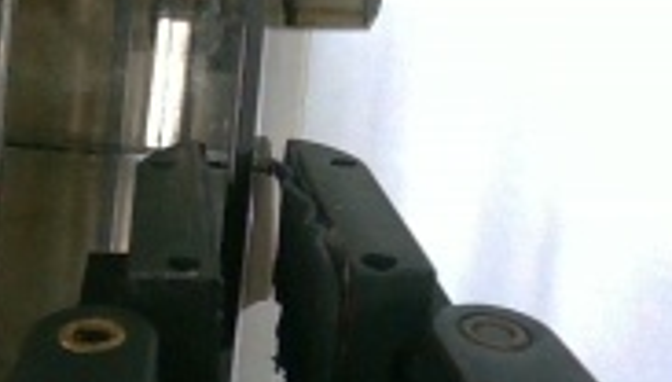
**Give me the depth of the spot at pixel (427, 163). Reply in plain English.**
The camera sees the spot at pixel (427, 163) at a depth of 18.8 cm.

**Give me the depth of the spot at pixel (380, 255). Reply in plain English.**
The camera sees the spot at pixel (380, 255) at a depth of 8.2 cm.

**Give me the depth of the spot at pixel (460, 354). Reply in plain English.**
The camera sees the spot at pixel (460, 354) at a depth of 7.3 cm.

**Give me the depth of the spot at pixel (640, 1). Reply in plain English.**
The camera sees the spot at pixel (640, 1) at a depth of 18.0 cm.

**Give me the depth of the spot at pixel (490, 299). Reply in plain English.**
The camera sees the spot at pixel (490, 299) at a depth of 18.8 cm.

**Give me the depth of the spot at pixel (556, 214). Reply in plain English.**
The camera sees the spot at pixel (556, 214) at a depth of 18.5 cm.

